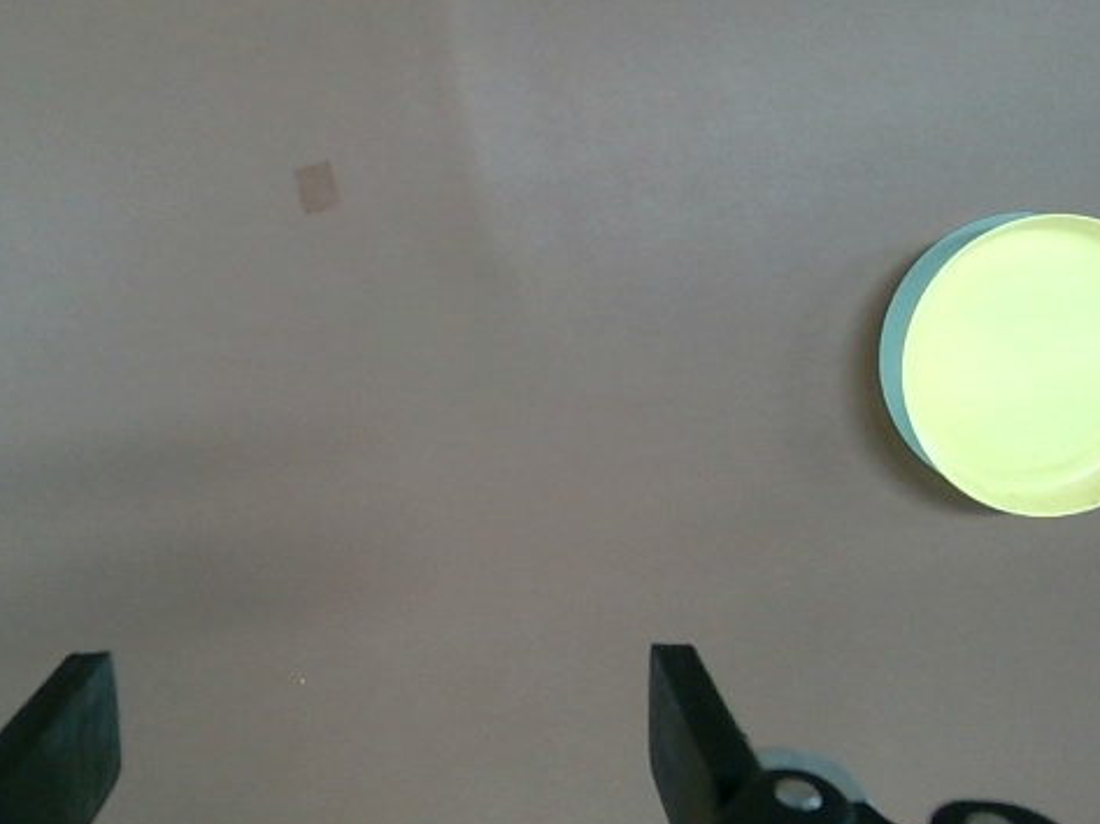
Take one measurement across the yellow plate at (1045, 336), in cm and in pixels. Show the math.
Real size ≈ 18.9 cm
Edges: (1040, 215), (1040, 515)
Size in pixels = 515 - 215 = 300 px
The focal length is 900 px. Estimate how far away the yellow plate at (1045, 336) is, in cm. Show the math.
Depth = focal length × real size / size in pixels = 900 × 18.9 / 300 = 56.7 cm
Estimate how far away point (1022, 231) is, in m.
0.56
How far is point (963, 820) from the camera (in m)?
0.10
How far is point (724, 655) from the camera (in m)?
0.58
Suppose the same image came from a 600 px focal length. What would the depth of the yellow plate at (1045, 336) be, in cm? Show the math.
Depth = focal length × real size / size in pixels = 600 × 18.9 / 300 = 37.8 cm
